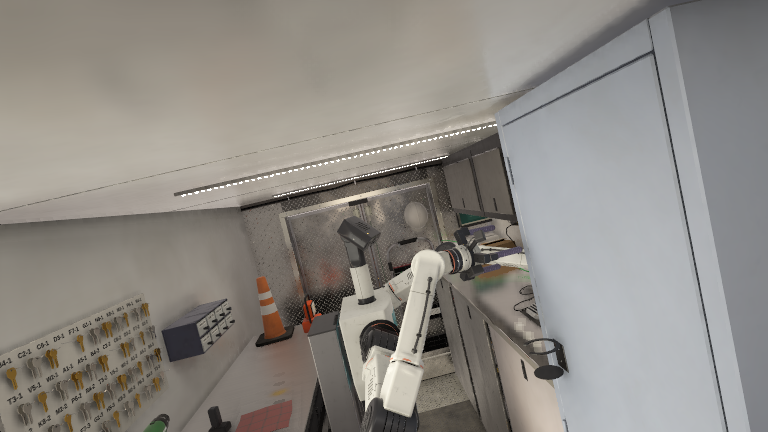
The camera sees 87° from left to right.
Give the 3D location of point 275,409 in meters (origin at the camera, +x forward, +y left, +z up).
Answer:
(1.717, 0.456, -0.813)

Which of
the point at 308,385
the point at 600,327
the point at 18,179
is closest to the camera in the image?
the point at 18,179

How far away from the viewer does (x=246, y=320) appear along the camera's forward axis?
284.8cm

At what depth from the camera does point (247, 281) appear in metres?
3.07

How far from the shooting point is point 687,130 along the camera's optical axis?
1.619 ft

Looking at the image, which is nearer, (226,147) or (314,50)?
(314,50)

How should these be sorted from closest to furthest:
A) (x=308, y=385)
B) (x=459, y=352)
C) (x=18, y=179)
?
(x=18, y=179)
(x=308, y=385)
(x=459, y=352)

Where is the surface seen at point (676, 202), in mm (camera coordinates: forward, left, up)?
(536, -384, 18)

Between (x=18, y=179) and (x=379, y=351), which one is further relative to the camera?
(x=379, y=351)

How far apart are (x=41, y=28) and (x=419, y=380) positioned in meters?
0.83

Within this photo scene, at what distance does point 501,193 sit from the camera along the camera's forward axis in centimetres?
213.5

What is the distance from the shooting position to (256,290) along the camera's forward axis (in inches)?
127.55

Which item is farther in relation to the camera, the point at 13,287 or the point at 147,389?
the point at 147,389

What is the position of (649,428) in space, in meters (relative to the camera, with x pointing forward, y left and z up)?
(0.723, -0.470, -0.376)

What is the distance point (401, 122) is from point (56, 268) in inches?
45.75

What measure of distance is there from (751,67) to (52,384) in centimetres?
164.5

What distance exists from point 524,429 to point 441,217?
6.374 ft

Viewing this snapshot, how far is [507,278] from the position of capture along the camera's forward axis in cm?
240.2

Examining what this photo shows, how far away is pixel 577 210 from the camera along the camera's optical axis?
78.8 cm

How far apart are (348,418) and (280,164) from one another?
0.88 meters

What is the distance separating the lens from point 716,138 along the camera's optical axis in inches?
19.35

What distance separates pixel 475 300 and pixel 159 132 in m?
1.84

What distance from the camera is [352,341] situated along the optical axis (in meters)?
1.32
